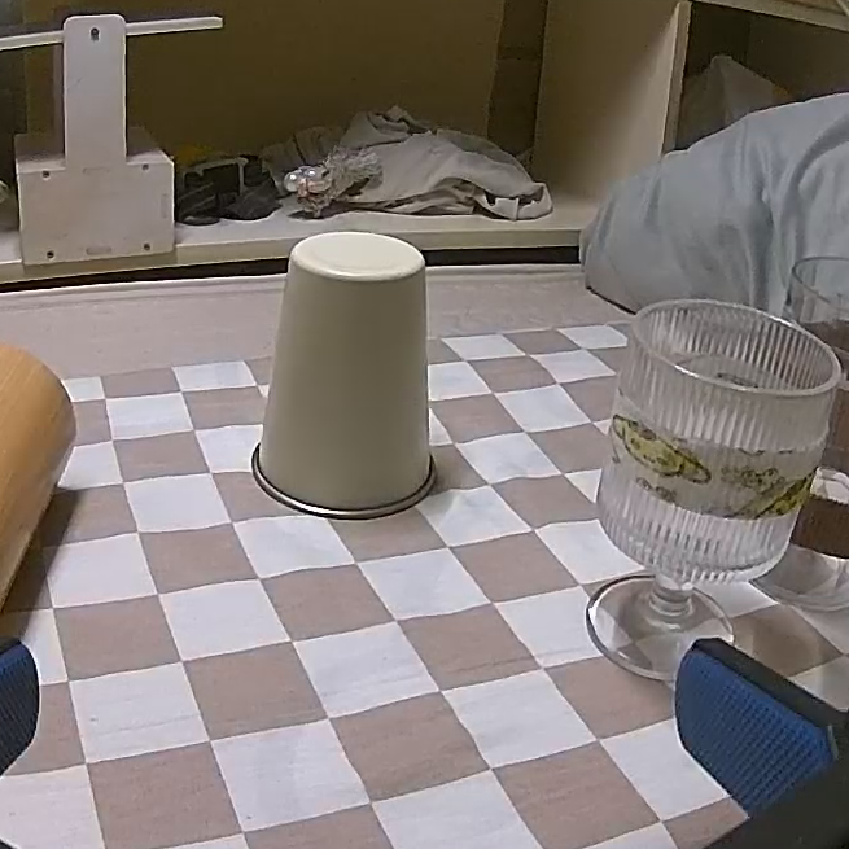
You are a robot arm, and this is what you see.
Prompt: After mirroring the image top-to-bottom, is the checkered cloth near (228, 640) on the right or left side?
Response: Left

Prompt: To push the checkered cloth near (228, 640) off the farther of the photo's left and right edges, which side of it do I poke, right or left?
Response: Left

